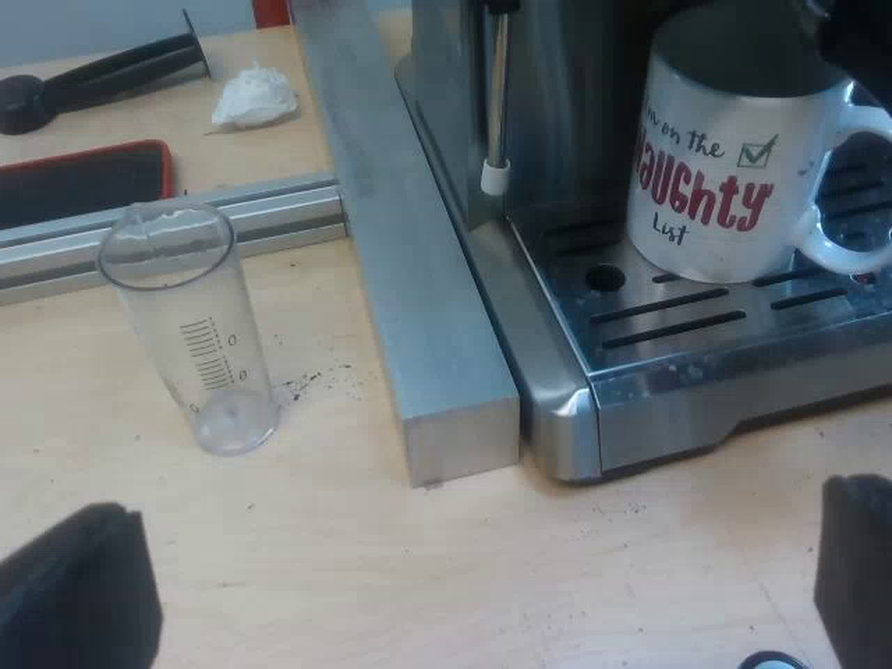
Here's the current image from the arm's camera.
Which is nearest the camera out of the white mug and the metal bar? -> the white mug
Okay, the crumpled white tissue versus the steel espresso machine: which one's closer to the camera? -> The nearer one is the steel espresso machine.
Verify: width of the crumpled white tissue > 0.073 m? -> no
